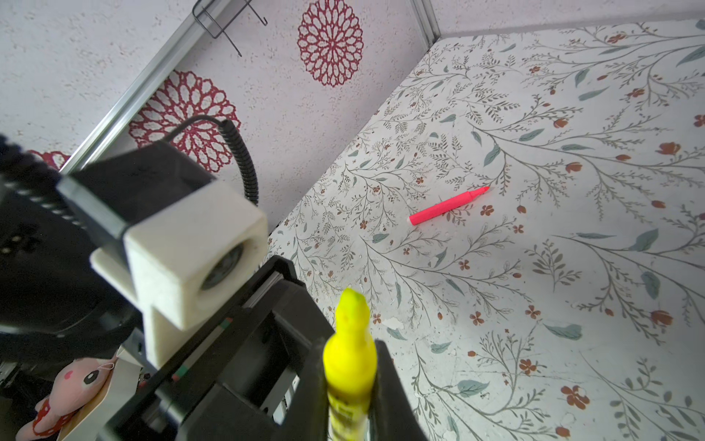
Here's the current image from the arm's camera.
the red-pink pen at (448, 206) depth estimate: 36.6 cm
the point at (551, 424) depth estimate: 21.3 cm
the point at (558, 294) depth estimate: 25.2 cm
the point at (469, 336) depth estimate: 27.9 cm
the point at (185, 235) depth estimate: 6.5 cm
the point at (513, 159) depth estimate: 35.3 cm
